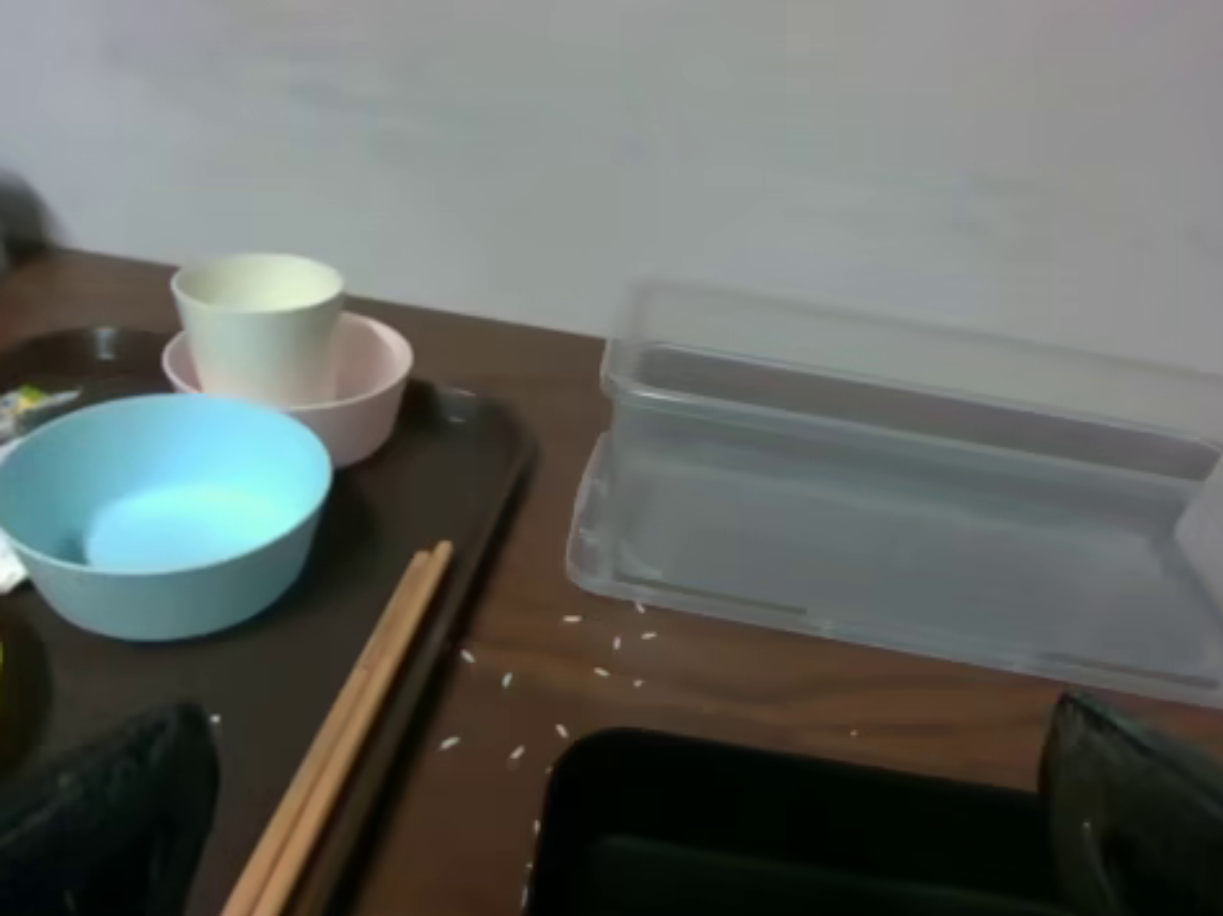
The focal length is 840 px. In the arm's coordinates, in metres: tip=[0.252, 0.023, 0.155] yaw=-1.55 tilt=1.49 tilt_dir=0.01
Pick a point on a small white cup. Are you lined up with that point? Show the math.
Small white cup: pixel (244, 285)
Going straight down, the gripper lands: below the picture
Error right in the picture ≈ -0.175 m
Error up in the picture ≈ 0.332 m
Picture right, in the arm's axes = (cos(yaw), sin(yaw)) = (cos(-1.55), sin(-1.55)) = (0.021, -1.000)
Picture up, in the arm's axes = (-sin(yaw), cos(yaw)) = (1.000, 0.021)
Move = error right × picture right + error up × picture up = -0.175 × (0.021, -1.000) + 0.332 × (1.000, 0.021) = (0.328, 0.182) m
New position = tip + move = (0.252, 0.023) + (0.328, 0.182) = (0.580, 0.205) m
Length of the move = √(0.328² + 0.182²) = 0.375 m
Lined up (within 0.02 m)? 0.375 ≥ 0.02, so no
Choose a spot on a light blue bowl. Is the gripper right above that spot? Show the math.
Light blue bowl: pixel (159, 492)
Going straight down, the gripper lands: below the picture
Error right in the picture ≈ -0.185 m
Error up in the picture ≈ 0.242 m
Picture right, in the arm's axes = (cos(yaw), sin(yaw)) = (cos(-1.55), sin(-1.55)) = (0.021, -1.000)
Picture up, in the arm's axes = (-sin(yaw), cos(yaw)) = (1.000, 0.021)
Move = error right × picture right + error up × picture up = -0.185 × (0.021, -1.000) + 0.242 × (1.000, 0.021) = (0.238, 0.190) m
New position = tip + move = (0.252, 0.023) + (0.238, 0.190) = (0.490, 0.213) m
Length of the move = √(0.238² + 0.190²) = 0.305 m
Lined up (within 0.02 m)? 0.305 ≥ 0.02, so no
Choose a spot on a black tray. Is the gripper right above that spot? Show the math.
Black tray: pixel (427, 492)
Going straight down, the gripper lands: below the picture
Error right in the picture ≈ -0.078 m
Error up in the picture ≈ 0.290 m
Picture right, in the arm's axes = (cos(yaw), sin(yaw)) = (cos(-1.55), sin(-1.55)) = (0.021, -1.000)
Picture up, in the arm's axes = (-sin(yaw), cos(yaw)) = (1.000, 0.021)
Move = error right × picture right + error up × picture up = -0.078 × (0.021, -1.000) + 0.290 × (1.000, 0.021) = (0.288, 0.084) m
New position = tip + move = (0.252, 0.023) + (0.288, 0.084) = (0.540, 0.107) m
Length of the move = √(0.288² + 0.084²) = 0.300 m
Lined up (within 0.02 m)? 0.300 ≥ 0.02, so no
